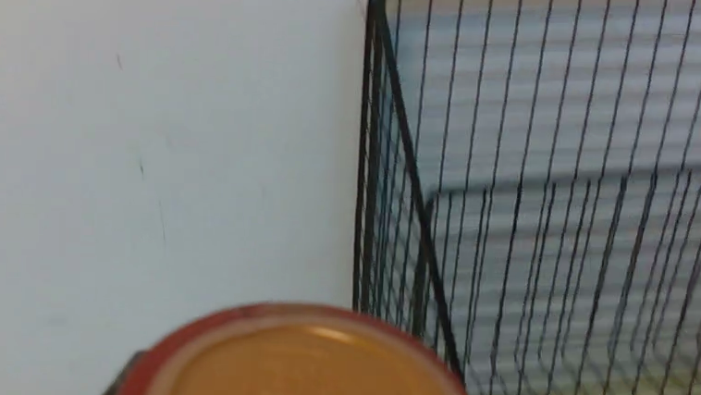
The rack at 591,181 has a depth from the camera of 43.4 centimeters.
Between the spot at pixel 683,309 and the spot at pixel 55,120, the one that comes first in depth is the spot at pixel 55,120.
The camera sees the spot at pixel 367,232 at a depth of 39.9 centimeters.
